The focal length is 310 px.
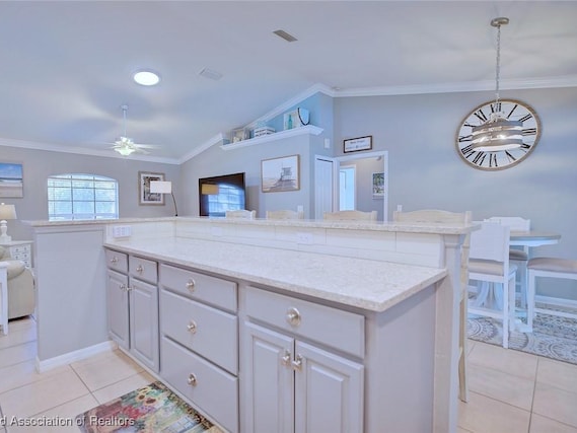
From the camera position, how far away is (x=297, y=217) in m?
3.61

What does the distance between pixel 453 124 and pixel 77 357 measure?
4721mm

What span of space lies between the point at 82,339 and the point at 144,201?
5.09 m

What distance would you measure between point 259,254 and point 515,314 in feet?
9.69

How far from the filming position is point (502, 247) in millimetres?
2555

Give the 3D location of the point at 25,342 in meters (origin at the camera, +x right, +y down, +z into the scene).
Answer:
(-2.22, 1.06, 2.49)

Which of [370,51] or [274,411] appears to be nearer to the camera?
[274,411]

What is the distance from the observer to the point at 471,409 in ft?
5.68

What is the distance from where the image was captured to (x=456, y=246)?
4.12 feet

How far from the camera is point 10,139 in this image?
5.06 meters

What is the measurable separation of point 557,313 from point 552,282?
103 cm

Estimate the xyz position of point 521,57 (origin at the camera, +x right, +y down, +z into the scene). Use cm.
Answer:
(230, -158, 315)

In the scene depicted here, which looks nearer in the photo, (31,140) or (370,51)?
(370,51)

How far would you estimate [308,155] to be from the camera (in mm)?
4616

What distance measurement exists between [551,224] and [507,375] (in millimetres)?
2396

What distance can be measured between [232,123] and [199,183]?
143 cm

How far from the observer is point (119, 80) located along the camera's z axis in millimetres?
3947

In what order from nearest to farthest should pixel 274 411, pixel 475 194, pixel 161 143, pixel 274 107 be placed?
pixel 274 411
pixel 475 194
pixel 274 107
pixel 161 143

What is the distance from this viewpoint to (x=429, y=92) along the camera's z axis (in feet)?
13.9

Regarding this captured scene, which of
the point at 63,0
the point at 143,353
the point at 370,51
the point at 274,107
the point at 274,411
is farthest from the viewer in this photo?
the point at 274,107

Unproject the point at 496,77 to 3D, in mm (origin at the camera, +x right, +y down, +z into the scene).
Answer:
(2249, -1508, 3439)

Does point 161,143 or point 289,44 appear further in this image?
point 161,143

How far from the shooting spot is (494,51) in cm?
310
